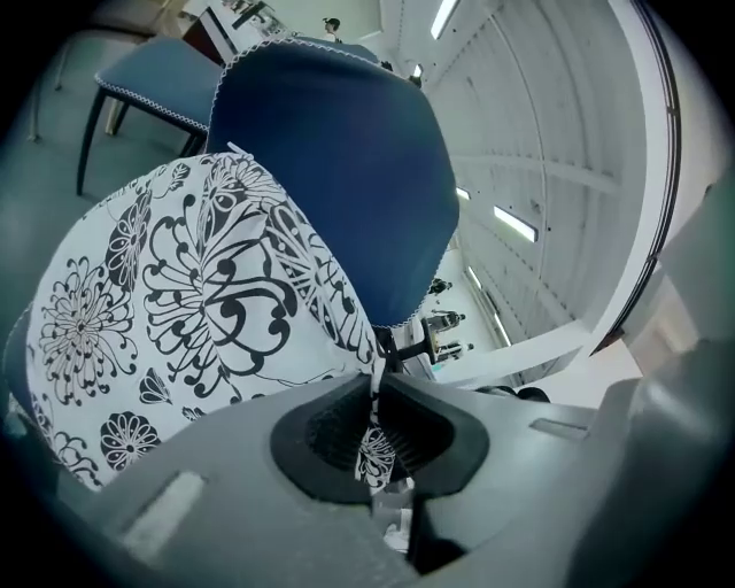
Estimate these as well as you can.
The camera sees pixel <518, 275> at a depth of 296.2 cm.
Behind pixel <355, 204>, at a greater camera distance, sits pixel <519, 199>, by 185.4 cm.
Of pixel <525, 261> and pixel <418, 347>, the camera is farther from pixel <525, 261>.
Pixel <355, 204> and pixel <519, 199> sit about 336.9 cm from each other.
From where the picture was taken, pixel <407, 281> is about 30.2 cm away.
